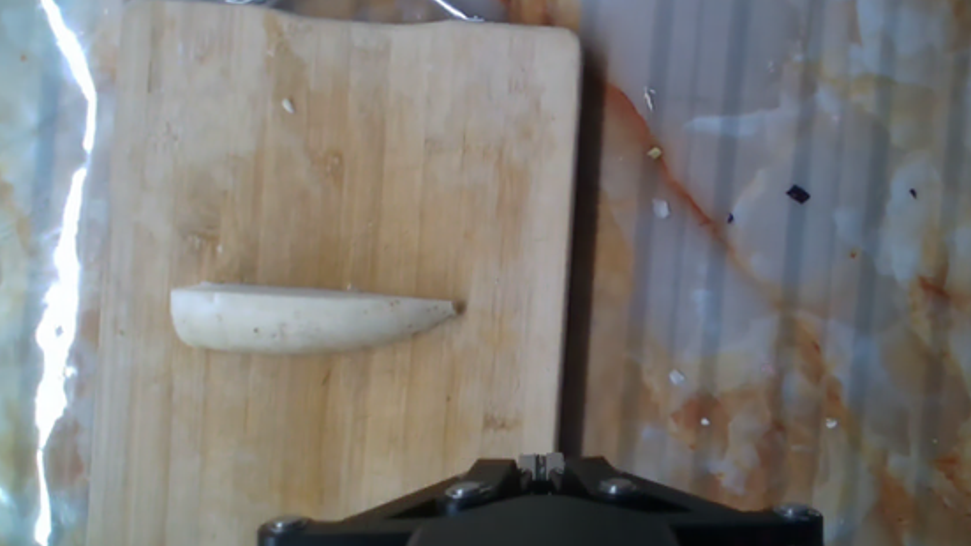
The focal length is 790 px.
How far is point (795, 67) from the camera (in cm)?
42.9
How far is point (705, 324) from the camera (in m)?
0.430
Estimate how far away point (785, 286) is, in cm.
43.0
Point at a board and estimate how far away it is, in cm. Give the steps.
Pixel: (342, 157)
Endpoints: (104, 284), (563, 312)
Size in pixels = √((563 − 104)² + (312 − 284)²) = 460 px
True size ≈ 23.6 cm
Depth = focal length × true size / size in pixels = 790 × 23.6 / 460 = 40.5 cm
